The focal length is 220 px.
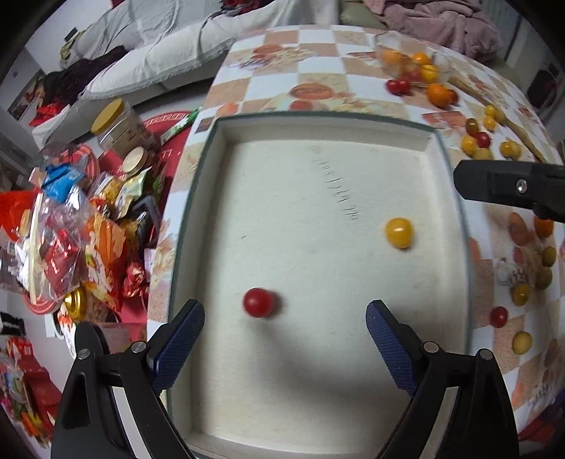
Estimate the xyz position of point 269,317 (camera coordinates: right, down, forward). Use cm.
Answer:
(-1.1, 5.5, 15.0)

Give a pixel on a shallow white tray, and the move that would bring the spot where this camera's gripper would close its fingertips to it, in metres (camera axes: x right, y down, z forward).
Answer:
(198, 219), offset (-0.069, -0.052, 0.033)

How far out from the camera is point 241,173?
18.8 cm

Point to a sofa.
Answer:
[159,53]

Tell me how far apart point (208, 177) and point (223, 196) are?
2.1 centimetres

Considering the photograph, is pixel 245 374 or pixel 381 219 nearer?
pixel 245 374

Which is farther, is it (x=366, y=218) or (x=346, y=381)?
(x=366, y=218)

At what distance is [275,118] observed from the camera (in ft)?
0.56

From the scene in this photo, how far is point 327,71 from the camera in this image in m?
0.23

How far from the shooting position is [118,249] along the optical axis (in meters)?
0.29

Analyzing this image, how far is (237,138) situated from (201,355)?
20.0 cm

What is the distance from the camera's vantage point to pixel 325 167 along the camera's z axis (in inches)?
7.07

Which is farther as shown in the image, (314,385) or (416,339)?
(314,385)

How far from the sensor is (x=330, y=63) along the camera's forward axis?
23.7cm

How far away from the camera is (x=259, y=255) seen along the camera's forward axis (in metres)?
0.16

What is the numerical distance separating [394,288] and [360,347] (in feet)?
0.16

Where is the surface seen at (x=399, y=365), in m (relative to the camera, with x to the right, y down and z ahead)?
(0.045, 0.049, 0.067)

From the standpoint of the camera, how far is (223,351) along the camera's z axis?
146 mm

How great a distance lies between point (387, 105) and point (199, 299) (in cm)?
28.4

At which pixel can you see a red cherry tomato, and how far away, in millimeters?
[258, 302], 135 millimeters
